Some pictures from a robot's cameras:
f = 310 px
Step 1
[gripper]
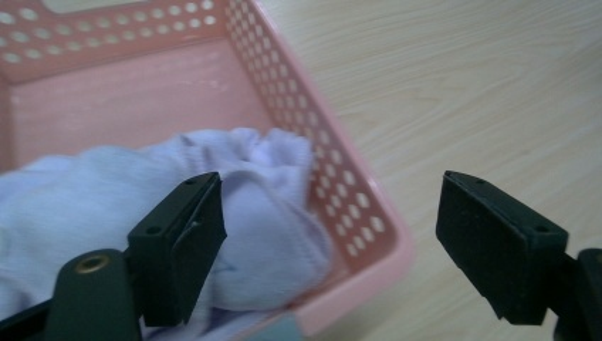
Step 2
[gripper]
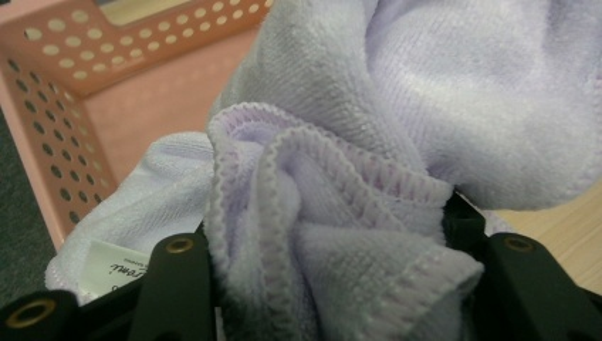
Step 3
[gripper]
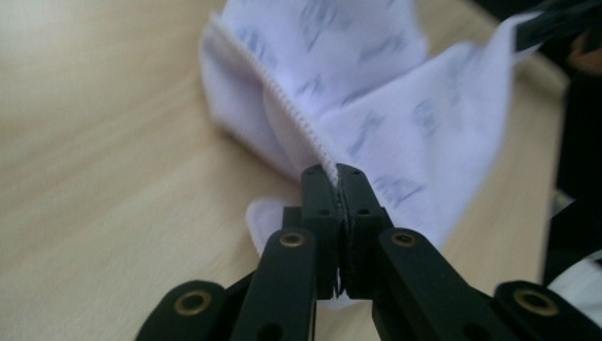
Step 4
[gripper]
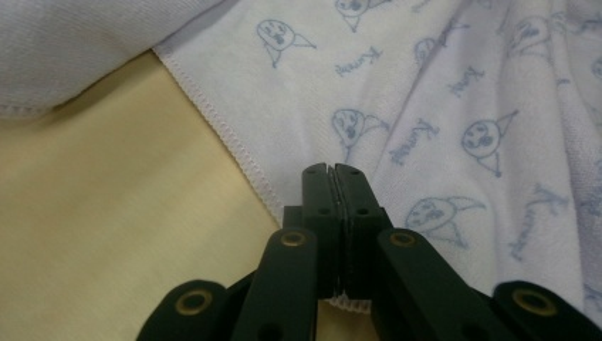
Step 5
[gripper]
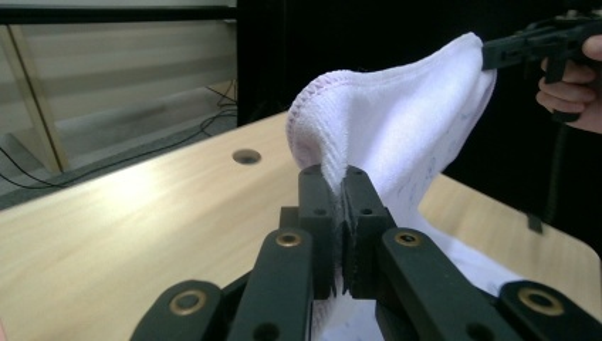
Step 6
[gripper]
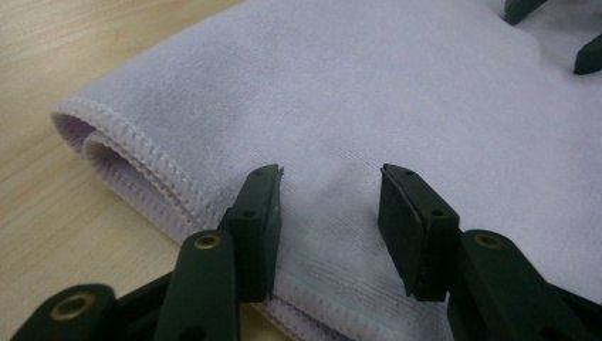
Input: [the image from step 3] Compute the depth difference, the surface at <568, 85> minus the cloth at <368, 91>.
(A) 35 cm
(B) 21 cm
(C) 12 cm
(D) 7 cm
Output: (B) 21 cm
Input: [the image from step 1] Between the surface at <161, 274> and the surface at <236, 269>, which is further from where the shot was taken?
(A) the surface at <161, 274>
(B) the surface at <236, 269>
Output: (B) the surface at <236, 269>
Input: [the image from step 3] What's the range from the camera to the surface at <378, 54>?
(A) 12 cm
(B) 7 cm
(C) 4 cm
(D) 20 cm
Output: (D) 20 cm
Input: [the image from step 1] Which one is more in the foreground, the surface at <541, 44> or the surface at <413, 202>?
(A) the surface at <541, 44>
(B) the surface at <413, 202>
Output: (B) the surface at <413, 202>
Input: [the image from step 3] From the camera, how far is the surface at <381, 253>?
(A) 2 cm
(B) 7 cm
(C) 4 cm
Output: (B) 7 cm
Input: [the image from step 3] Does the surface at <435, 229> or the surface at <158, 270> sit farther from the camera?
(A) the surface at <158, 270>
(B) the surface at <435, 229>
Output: (B) the surface at <435, 229>
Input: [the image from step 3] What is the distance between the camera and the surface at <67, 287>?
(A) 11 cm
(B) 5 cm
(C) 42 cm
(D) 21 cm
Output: (A) 11 cm
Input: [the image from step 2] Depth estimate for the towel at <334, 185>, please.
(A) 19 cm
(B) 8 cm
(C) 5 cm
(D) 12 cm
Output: (B) 8 cm
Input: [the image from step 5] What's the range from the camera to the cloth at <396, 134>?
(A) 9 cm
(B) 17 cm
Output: (B) 17 cm
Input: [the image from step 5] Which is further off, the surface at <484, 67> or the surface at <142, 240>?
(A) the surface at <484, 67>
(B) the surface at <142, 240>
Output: (B) the surface at <142, 240>
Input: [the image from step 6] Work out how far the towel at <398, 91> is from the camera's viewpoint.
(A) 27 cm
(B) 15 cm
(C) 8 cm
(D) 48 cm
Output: (B) 15 cm
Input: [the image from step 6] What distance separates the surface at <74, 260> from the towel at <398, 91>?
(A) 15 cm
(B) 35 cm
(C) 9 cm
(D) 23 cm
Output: (A) 15 cm
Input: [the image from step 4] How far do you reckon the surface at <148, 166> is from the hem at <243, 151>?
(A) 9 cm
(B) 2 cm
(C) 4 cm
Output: (C) 4 cm
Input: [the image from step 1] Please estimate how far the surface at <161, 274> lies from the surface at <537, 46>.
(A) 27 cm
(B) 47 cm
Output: (B) 47 cm
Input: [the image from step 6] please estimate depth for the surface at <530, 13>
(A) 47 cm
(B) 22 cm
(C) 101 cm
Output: (B) 22 cm
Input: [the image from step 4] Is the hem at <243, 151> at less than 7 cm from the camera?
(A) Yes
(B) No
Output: (B) No
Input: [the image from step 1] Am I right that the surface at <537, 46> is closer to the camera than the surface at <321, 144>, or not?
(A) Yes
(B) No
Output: (B) No
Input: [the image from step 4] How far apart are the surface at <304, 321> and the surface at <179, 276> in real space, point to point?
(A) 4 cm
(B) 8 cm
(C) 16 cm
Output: (B) 8 cm
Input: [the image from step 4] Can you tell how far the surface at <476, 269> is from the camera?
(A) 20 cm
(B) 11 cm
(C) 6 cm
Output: (B) 11 cm
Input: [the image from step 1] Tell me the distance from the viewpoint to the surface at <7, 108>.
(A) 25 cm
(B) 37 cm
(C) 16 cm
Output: (A) 25 cm
